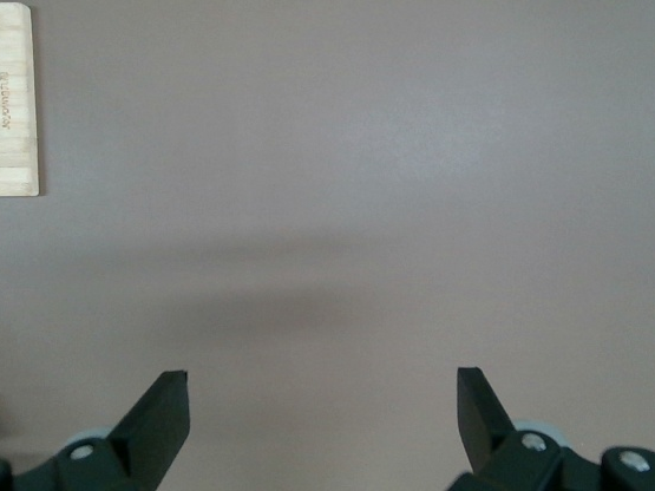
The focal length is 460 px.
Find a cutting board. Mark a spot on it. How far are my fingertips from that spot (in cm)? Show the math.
Where the fingertips would meet: pixel (323, 375), depth ~ 16.4 cm
Cutting board: pixel (5, 154), depth ~ 57.8 cm
Forward = object depth - fingertip depth = 57.8 - 16.4 = 41.4 cm
Right of the fingertips ~ -43.4 cm
Down from the fingertips ~ -13.1 cm
Distance = sqrt(forward**2 + right**2 + down**2) = sqrt(41.4**2 + (-43.4)**2 + (-13.1)**2) = 61.4 cm
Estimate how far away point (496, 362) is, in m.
0.597
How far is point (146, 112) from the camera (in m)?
0.587
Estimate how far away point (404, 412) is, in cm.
60.3
